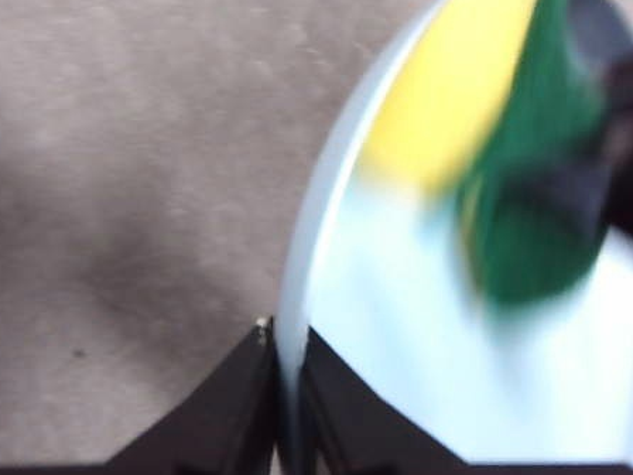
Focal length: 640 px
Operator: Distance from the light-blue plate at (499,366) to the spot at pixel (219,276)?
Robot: My estimate is 164 mm.
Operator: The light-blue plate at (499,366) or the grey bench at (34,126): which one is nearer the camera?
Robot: The closer one is the light-blue plate.
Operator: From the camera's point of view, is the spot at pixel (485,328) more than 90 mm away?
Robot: Yes.
